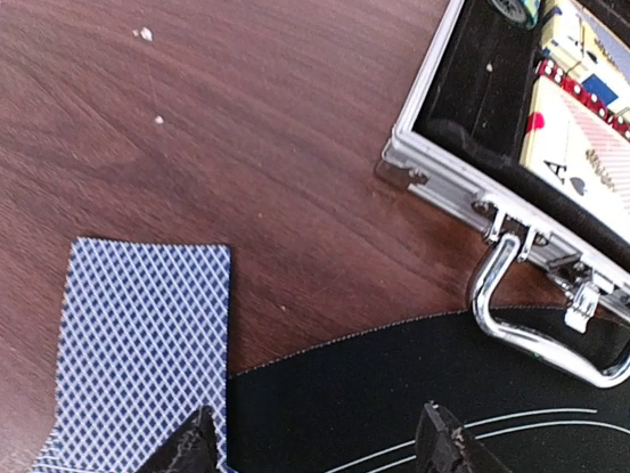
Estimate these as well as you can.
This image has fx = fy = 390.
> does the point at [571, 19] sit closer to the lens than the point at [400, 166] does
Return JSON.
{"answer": false}
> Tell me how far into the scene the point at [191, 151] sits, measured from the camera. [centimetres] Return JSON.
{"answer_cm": 14.8}
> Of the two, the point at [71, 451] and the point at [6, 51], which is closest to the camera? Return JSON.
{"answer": "point at [71, 451]"}
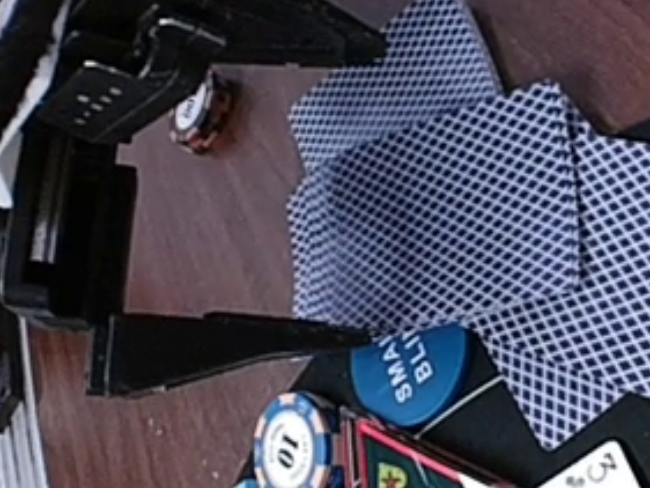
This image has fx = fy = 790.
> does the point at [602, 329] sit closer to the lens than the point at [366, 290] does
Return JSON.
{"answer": true}
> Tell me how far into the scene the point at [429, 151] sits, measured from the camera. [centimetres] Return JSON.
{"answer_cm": 24.5}
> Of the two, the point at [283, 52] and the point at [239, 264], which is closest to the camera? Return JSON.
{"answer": "point at [283, 52]"}
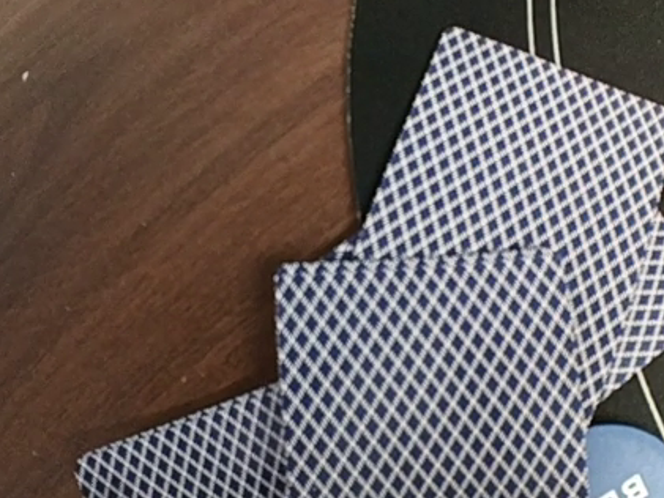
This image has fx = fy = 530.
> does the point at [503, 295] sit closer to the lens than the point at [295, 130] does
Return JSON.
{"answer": true}
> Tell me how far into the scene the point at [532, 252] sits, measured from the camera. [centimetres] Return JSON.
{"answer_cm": 10.8}
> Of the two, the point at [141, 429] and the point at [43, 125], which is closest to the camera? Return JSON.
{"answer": "point at [141, 429]"}
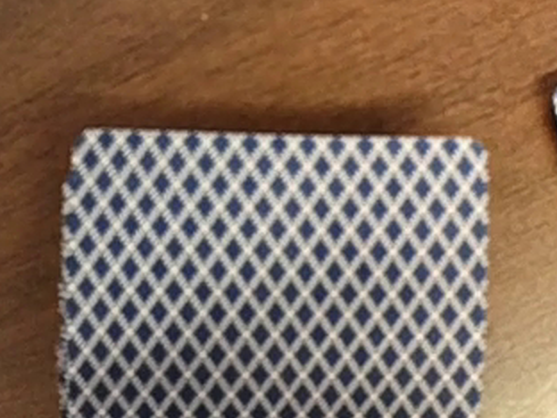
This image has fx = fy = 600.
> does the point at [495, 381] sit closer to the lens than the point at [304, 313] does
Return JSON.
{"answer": false}
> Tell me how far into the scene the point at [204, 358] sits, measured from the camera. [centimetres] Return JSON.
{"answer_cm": 7.9}
